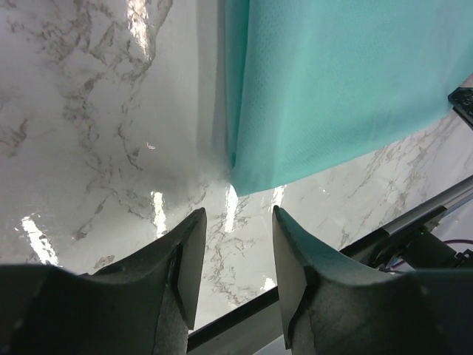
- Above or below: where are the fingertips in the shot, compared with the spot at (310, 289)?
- above
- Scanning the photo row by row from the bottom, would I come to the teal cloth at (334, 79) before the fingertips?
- no
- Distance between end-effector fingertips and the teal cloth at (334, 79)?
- 3.6 in
